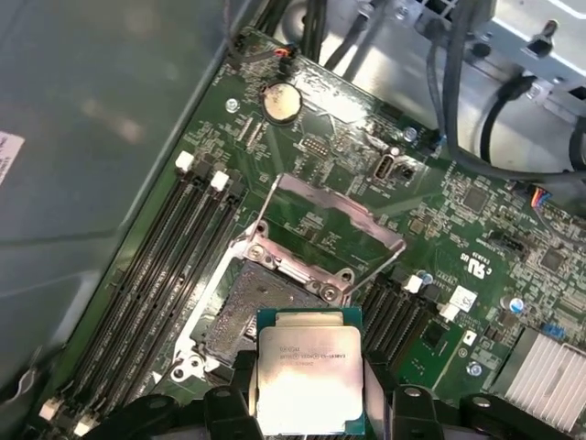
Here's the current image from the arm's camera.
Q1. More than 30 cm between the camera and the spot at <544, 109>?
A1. Nope

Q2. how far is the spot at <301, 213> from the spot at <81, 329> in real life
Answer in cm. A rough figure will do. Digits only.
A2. 14

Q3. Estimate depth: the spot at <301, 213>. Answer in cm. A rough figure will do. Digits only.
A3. 20

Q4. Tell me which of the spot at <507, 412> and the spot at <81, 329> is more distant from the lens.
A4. spot at <81, 329>

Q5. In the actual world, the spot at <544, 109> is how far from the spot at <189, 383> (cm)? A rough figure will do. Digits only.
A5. 27

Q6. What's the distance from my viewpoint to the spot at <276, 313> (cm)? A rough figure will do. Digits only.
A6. 16

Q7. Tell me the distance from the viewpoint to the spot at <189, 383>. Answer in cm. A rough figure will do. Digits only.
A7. 20

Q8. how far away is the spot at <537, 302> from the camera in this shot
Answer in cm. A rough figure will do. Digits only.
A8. 21

